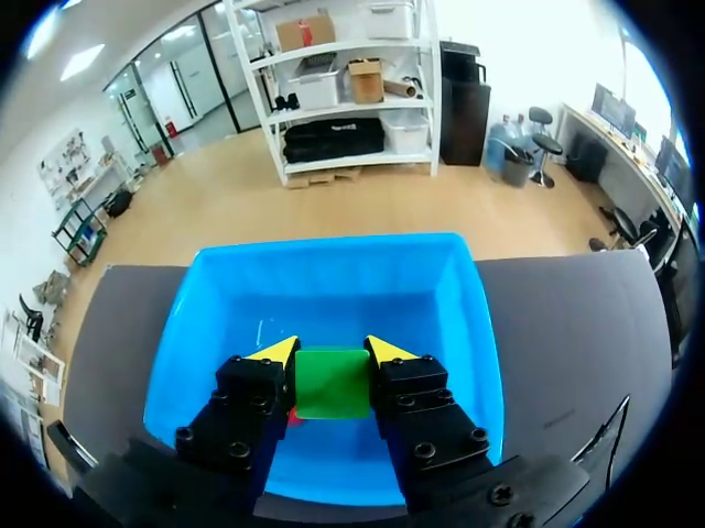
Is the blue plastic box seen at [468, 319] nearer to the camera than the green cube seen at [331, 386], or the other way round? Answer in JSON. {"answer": "green cube"}
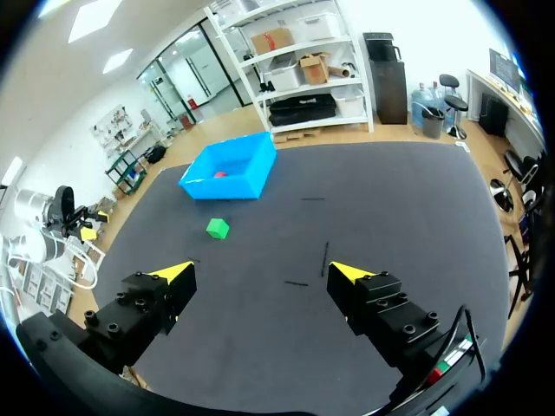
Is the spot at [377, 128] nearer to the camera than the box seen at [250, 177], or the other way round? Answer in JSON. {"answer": "box seen at [250, 177]"}
